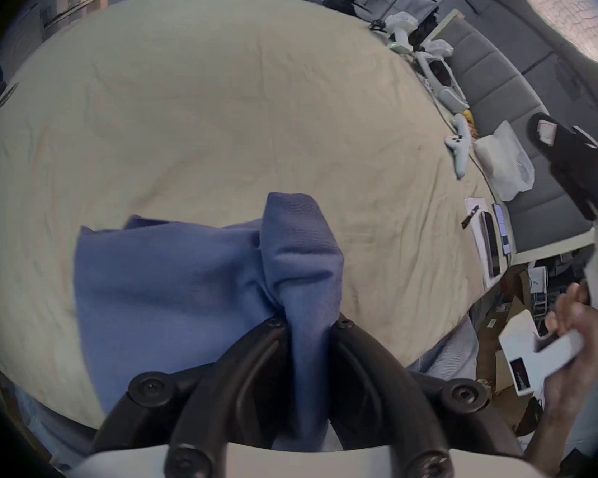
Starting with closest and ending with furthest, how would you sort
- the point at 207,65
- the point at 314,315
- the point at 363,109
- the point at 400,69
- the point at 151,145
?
the point at 314,315, the point at 151,145, the point at 207,65, the point at 363,109, the point at 400,69

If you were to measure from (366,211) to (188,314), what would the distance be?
20.8 centimetres

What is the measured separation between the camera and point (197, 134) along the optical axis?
0.587ft

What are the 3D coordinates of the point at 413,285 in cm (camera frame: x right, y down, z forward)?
(14.4, 6.2, 22.8)

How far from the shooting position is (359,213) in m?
0.23

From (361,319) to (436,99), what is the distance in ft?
2.32

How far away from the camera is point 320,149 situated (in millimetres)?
228

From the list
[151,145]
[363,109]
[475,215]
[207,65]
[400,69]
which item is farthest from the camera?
[400,69]

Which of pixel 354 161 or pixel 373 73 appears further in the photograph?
pixel 373 73

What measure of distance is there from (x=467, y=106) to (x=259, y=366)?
876mm

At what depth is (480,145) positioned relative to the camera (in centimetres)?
44.9

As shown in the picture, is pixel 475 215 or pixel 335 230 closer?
pixel 335 230

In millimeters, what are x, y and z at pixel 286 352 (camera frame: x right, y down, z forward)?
(-6, 53, 87)

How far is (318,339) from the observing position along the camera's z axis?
86 millimetres

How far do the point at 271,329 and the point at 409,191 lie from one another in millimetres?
279

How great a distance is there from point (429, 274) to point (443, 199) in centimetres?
16.0

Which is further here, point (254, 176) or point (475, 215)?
point (475, 215)

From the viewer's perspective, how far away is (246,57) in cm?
22.7

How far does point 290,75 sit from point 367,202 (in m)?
0.23

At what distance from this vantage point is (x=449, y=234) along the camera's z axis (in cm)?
28.7

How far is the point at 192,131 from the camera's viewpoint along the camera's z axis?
177 millimetres

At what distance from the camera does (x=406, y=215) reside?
0.25m

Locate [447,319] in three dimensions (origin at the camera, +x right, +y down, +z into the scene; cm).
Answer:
(22.2, 12.8, 23.9)
